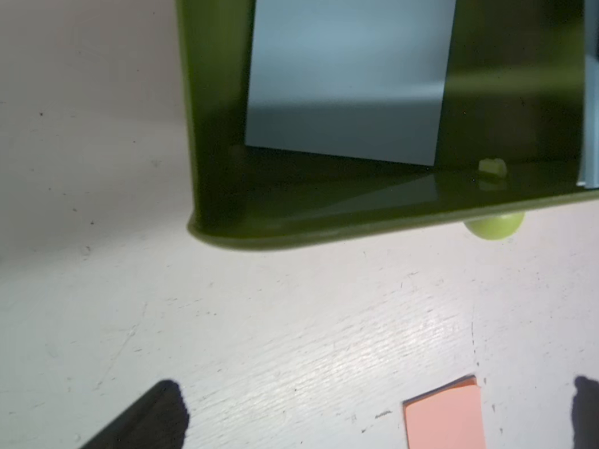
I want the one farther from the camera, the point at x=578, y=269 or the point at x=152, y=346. The point at x=578, y=269.
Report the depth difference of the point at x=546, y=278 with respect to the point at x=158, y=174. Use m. 0.040 m.
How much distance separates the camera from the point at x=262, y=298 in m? 0.214 m.
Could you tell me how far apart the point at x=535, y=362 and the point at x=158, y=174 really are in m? 0.255 m.
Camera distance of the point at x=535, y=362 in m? 0.244 m.
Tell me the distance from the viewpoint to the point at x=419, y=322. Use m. 0.228 m.
